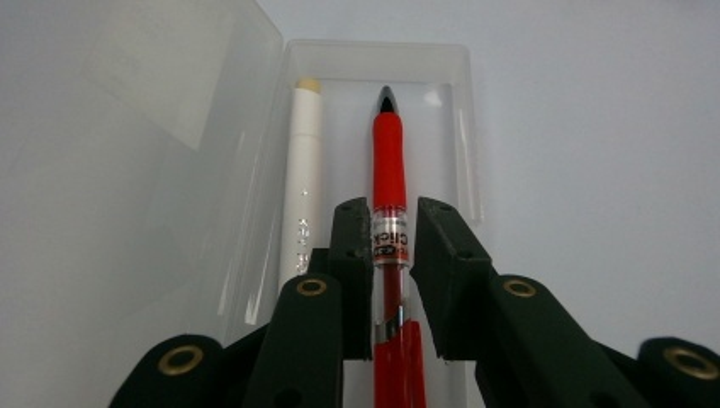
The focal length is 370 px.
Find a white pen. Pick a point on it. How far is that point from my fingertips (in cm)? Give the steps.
Where the fingertips would meet: pixel (391, 228), depth ~ 11.4 cm
White pen: pixel (301, 209), depth ~ 12.4 cm
Ahead = object depth - fingertip depth = 12.4 - 11.4 = 1.0 cm
Right of the fingertips ~ -2.9 cm
Down from the fingertips ~ -0.6 cm
Straight-line distance = sqrt(ahead**2 + right**2 + down**2) = sqrt(1.0**2 + (-2.9)**2 + (-0.6)**2) = 3.1 cm
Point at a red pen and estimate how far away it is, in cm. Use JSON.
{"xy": [398, 347], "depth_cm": 8.7}
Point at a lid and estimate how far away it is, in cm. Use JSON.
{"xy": [138, 79], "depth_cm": 9.1}
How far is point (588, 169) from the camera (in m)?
0.142
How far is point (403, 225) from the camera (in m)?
0.101
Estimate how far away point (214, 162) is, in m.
0.117
